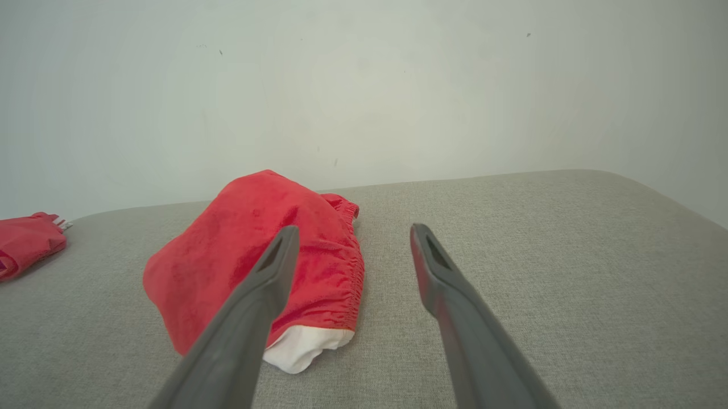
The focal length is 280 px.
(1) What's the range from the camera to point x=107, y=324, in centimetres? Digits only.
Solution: 25.6
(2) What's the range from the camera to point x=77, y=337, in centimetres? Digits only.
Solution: 24.8
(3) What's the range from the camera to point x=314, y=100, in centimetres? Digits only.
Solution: 57.1
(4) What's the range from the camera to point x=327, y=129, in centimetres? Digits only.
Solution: 59.6
